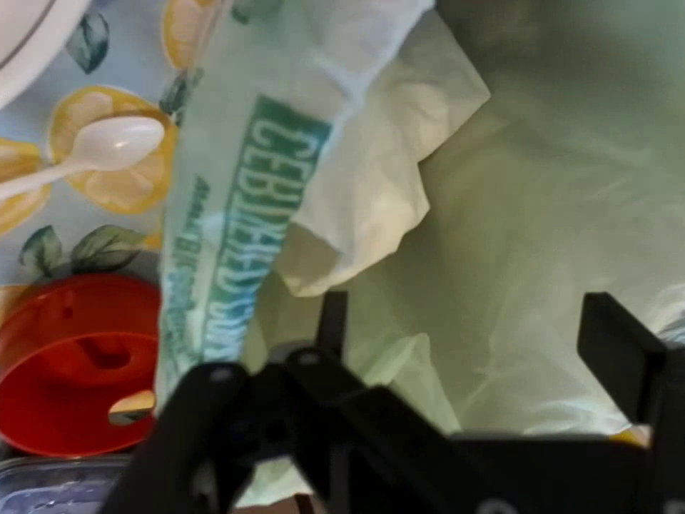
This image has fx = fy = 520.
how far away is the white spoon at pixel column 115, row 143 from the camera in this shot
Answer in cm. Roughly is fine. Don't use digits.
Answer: Thirty-one centimetres
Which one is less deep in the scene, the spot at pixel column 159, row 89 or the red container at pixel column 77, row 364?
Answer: The spot at pixel column 159, row 89
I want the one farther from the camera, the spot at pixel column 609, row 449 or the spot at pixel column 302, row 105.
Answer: The spot at pixel column 302, row 105
